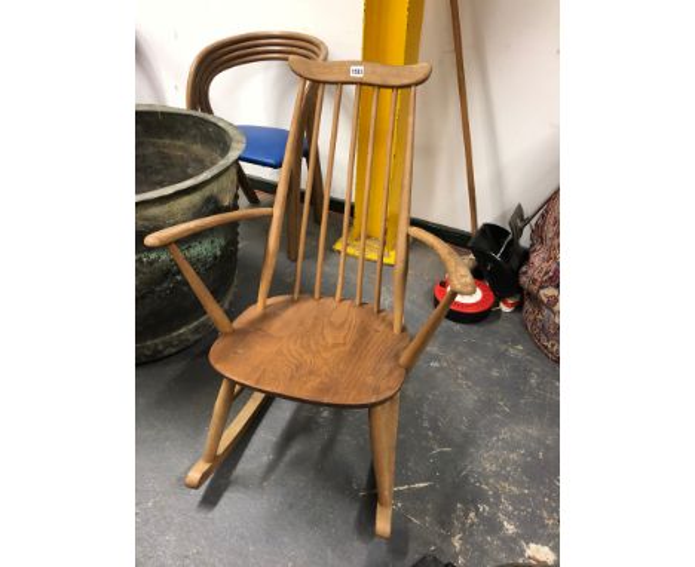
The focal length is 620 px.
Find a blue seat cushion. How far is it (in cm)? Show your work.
Location: (265, 146)
Edge pixels: (236, 126), (308, 153)
Apparent span = sqrt((308 - 236)**2 + (153 - 126)**2) = 77 px
Real span ~ 26.9 cm
Distance = focal length * real span / apparent span = 620 * 26.9 / 77 = 216.6 cm
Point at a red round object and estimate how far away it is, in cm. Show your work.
Location: (467, 306)
Edge pixels: (434, 297), (492, 305)
Apparent span = sqrt((492 - 434)**2 + (305 - 297)**2) = 59 px
Real span ~ 19.2 cm
Distance = focal length * real span / apparent span = 620 * 19.2 / 59 = 201.8 cm
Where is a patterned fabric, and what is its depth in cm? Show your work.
Location: (544, 281)
Edge pixels: (542, 351), (557, 190)
Apparent span = sqrt((557 - 542)**2 + (351 - 190)**2) = 162 px
Real span ~ 49.8 cm
Distance = focal length * real span / apparent span = 620 * 49.8 / 162 = 190.6 cm
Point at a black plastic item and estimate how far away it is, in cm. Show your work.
Location: (499, 259)
Edge pixels: (486, 223), (513, 294)
Apparent span = sqrt((513 - 486)**2 + (294 - 223)**2) = 76 px
Real span ~ 25.5 cm
Distance = focal length * real span / apparent span = 620 * 25.5 / 76 = 208.0 cm
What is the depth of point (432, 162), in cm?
229.8
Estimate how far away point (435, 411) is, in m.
1.75
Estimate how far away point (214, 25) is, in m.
2.46
